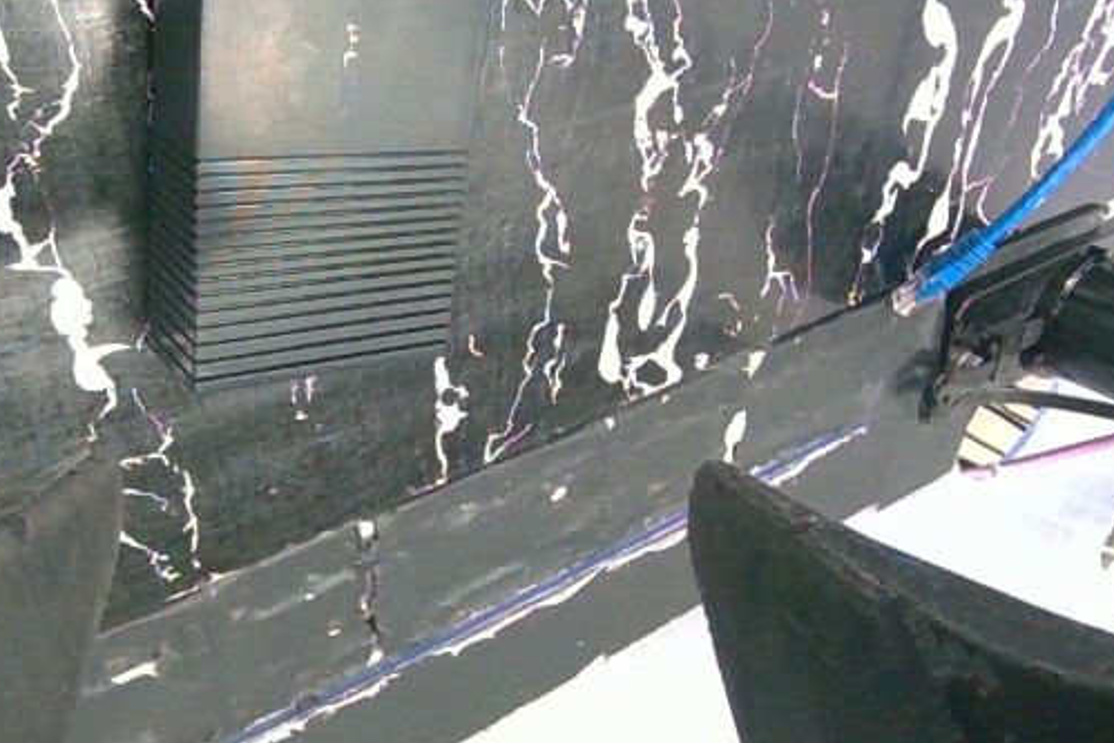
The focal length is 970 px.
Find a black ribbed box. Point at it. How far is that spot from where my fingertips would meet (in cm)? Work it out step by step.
Where the fingertips would meet: pixel (400, 477), depth ≈ 14.9 cm
Black ribbed box: pixel (324, 85), depth ≈ 19.2 cm
Forward = object depth − fingertip depth = 19.2 − 14.9 = 4.3 cm
Right of the fingertips ≈ -1.6 cm
Down from the fingertips ≈ -7.2 cm
Total distance = √(forward² + right² + down²) = √(4.3² + (-1.6)² + (-7.2)²) = 8.5 cm
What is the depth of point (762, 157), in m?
0.316
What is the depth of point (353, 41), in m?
0.191
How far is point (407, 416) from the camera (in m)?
0.279
